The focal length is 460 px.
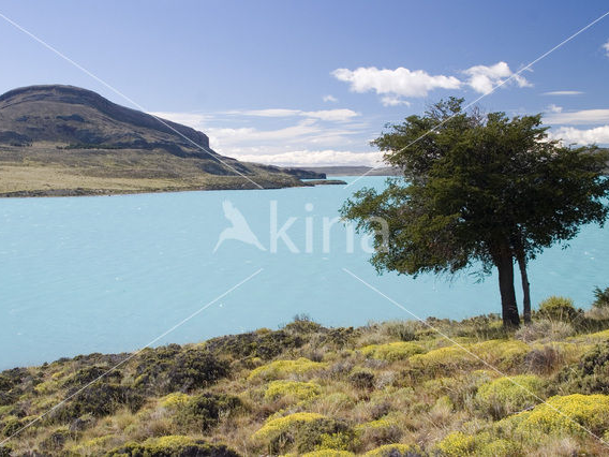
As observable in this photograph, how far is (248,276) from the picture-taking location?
118ft

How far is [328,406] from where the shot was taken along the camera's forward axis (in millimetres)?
7587

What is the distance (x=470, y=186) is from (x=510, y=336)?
4.05 m

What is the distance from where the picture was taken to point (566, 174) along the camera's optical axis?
12117mm

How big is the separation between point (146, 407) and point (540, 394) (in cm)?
744

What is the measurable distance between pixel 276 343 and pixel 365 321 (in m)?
10.9

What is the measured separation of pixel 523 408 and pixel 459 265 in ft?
28.0

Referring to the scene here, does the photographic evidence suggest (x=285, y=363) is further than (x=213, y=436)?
Yes

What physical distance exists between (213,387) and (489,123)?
33.7ft

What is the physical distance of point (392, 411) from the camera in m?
6.92

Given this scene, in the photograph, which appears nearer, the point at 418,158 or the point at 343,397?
the point at 343,397

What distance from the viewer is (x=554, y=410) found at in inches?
214

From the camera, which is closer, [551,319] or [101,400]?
[101,400]

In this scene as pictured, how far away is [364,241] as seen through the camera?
52.6m

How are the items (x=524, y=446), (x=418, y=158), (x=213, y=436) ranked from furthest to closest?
1. (x=418, y=158)
2. (x=213, y=436)
3. (x=524, y=446)

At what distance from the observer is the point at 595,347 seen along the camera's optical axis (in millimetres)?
7120

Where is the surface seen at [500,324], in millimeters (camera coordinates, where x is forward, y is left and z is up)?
(14843, -6314, -3097)

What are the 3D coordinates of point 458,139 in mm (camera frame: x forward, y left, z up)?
(13080, -4376, 2515)

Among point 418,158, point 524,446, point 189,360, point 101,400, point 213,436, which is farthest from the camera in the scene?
point 418,158

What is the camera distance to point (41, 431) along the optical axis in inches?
340

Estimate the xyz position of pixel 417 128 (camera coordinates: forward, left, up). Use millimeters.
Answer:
(14430, -3550, 3145)

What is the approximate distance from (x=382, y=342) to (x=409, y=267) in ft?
7.93

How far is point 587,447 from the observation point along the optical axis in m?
4.62
